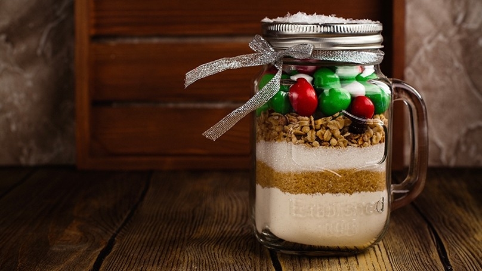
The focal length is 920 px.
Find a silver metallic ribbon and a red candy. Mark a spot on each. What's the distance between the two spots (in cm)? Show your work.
Silver metallic ribbon: pixel (275, 81), depth ≈ 53.7 cm
Red candy: pixel (303, 97), depth ≈ 52.6 cm
Offset across the image ≈ 1.8 cm
Depth offset = 53.7 - 52.6 = 1.1 cm
Total distance = sqrt(offset across the image^2 + depth offset^2) = sqrt(1.8^2 + 1.1^2) = 2.1 cm
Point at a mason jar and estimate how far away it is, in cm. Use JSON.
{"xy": [330, 141], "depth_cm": 53.6}
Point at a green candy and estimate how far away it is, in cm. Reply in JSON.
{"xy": [377, 97], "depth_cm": 54.3}
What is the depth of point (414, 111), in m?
0.581
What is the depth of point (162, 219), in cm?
65.1
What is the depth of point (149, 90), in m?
0.815
